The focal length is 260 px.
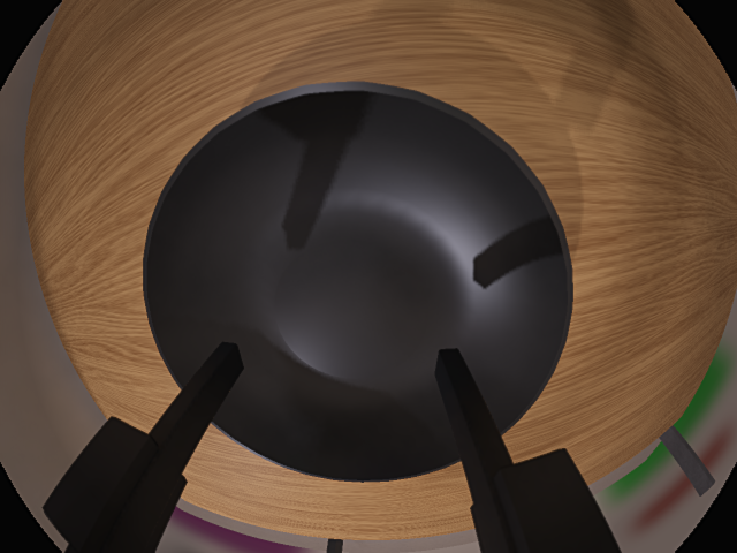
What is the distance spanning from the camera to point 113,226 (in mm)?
113

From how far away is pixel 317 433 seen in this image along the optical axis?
0.127 m

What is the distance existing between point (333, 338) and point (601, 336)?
181 millimetres

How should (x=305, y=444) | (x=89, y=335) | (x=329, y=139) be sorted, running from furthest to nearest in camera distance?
(x=89, y=335)
(x=305, y=444)
(x=329, y=139)

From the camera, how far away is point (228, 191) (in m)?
0.084

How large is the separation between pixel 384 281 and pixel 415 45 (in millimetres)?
112

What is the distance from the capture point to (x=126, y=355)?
5.91 inches

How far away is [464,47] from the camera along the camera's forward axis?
0.079 m

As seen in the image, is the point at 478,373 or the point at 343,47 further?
the point at 478,373

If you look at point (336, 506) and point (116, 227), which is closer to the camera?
point (116, 227)

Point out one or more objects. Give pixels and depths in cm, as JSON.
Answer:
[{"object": "bowl", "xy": [357, 275], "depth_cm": 11.2}]

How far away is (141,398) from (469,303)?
0.308m

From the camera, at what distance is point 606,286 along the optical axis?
0.367 feet

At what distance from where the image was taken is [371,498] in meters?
0.191

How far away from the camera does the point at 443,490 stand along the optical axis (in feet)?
0.601

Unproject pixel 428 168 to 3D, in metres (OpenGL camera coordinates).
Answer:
(0.021, 0.037, -0.081)

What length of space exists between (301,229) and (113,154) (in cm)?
15.7

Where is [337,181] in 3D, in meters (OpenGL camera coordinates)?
(-0.012, 0.036, -0.093)
